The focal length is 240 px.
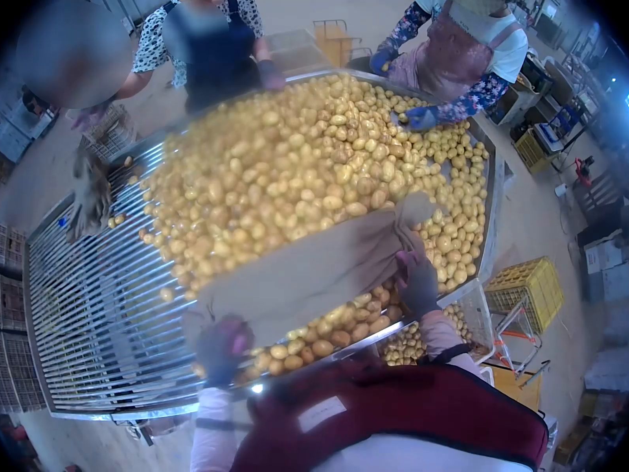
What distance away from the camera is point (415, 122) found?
0.76 metres

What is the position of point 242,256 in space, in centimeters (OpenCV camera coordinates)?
(-16.5, 4.7, 53.6)

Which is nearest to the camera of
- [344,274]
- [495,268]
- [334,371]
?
[334,371]

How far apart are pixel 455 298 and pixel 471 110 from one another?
60.3cm

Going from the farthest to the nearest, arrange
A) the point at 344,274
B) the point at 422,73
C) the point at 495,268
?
the point at 495,268 > the point at 422,73 > the point at 344,274

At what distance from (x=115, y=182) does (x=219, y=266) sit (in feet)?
2.27

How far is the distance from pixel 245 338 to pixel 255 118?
581 millimetres

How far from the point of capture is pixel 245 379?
0.51 meters

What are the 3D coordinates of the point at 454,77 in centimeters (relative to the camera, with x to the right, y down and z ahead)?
(53.1, -60.5, 65.1)

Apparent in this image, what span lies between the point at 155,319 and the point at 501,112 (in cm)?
278.7

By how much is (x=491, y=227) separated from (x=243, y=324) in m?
0.77

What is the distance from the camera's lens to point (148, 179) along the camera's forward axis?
2.258 feet

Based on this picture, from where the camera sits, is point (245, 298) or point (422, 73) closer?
point (245, 298)

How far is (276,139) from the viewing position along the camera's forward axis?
602 millimetres

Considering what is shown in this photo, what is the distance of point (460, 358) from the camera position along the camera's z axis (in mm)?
363

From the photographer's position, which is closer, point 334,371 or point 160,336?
point 334,371

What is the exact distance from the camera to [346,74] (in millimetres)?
785

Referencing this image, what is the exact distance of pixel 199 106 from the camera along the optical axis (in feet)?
2.35

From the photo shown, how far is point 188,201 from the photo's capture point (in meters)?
0.60

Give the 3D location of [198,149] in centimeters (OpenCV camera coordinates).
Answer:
(-36.3, -27.4, 66.1)

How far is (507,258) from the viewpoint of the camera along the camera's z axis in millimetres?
1287

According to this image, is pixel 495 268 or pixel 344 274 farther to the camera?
pixel 495 268

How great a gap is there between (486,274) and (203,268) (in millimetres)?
778
